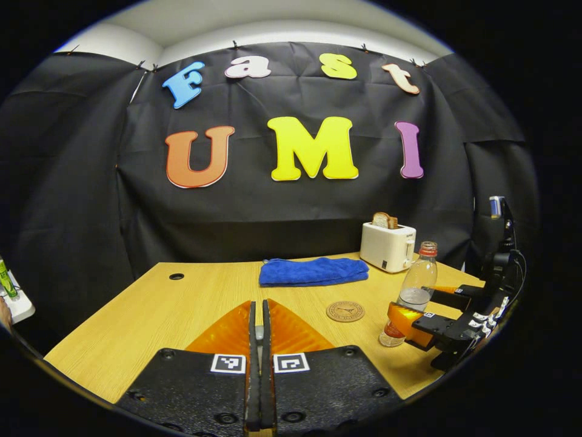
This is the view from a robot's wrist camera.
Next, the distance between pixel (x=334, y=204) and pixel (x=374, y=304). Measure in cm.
42.8
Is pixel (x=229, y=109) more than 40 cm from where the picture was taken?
yep
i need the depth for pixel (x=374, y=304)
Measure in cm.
39.4
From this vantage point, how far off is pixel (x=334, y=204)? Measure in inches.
27.8
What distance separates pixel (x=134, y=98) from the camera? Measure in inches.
22.1
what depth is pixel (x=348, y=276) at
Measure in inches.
21.0
